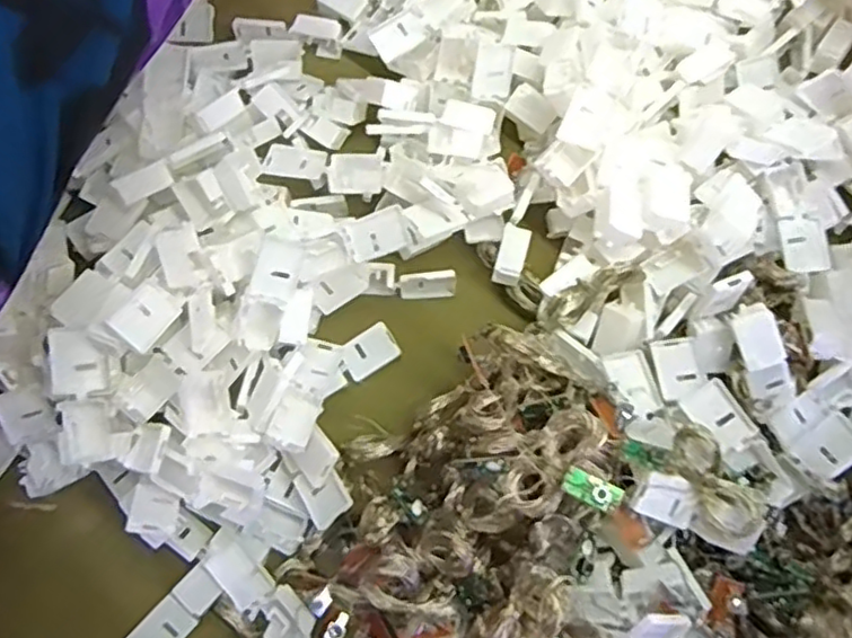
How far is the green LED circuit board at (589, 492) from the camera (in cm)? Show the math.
Edges: (563, 477), (621, 504)
Actual size ≈ 2.4 cm
Apparent size = √((621 − 563)² + (504 − 477)²) = 64 px
Focal length ≈ 700 px
Distance = focal length × actual size / apparent size = 700 × 2.4 / 64 = 26.2 cm
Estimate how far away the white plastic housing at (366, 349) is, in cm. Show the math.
Edges: (343, 370), (393, 337)
Actual size ≈ 2.9 cm
Apparent size = √((393 − 343)² + (370 − 337)²) = 60 px
Distance = focal length × actual size / apparent size = 700 × 2.9 / 60 = 33.8 cm
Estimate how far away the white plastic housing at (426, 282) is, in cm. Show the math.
Edges: (397, 289), (456, 282)
Actual size ≈ 2.9 cm
Apparent size = √((456 − 397)² + (289 − 282)²) = 59 px
Distance = focal length × actual size / apparent size = 700 × 2.9 / 59 = 34.4 cm
